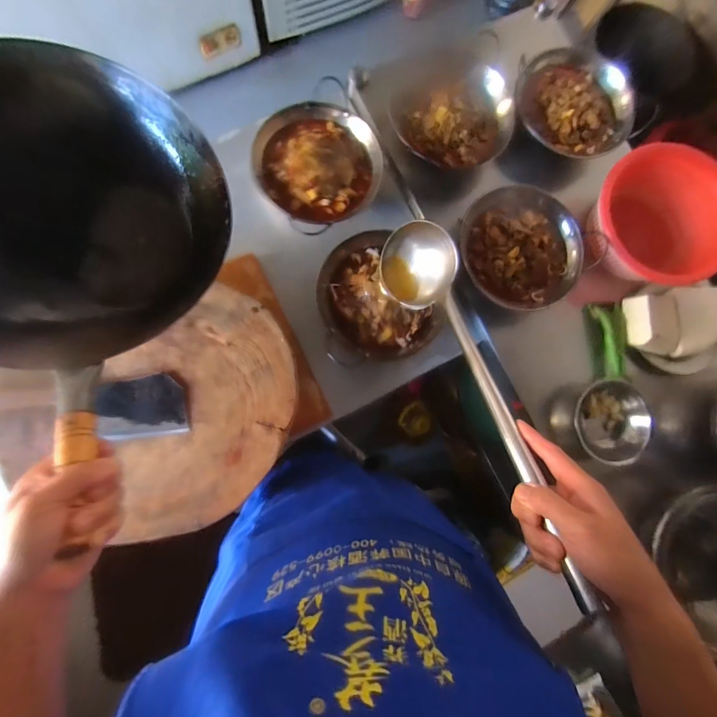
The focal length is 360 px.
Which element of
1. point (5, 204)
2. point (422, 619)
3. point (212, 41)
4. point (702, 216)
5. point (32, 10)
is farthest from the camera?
point (212, 41)

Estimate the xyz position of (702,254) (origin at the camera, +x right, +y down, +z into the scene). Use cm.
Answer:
(61.2, -18.4, 64.3)

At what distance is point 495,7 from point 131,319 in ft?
5.58

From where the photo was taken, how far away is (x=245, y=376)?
0.56 meters

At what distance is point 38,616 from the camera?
0.931 feet

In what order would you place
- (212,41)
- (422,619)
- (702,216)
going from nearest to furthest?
(422,619) → (702,216) → (212,41)

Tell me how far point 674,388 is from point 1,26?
1773 mm

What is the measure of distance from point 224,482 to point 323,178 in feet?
1.70

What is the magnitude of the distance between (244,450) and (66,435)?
24.7cm

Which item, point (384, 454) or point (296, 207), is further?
point (384, 454)

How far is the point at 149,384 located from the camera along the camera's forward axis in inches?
20.97

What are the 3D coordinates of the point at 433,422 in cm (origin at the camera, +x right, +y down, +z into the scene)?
(24.5, 20.8, 117.8)

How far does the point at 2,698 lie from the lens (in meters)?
0.26

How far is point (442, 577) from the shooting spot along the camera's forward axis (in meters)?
0.31

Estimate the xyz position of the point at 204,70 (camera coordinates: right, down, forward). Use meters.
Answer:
(-0.531, -0.990, 1.242)

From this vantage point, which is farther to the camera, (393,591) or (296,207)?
(296,207)

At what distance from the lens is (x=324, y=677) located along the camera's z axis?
7.54 inches

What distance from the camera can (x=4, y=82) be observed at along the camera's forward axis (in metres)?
0.36

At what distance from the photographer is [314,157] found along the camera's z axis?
1.961 ft

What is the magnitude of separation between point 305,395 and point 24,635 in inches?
16.86

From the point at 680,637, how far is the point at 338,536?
0.28 metres

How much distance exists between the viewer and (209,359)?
546 millimetres

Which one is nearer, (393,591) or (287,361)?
(393,591)
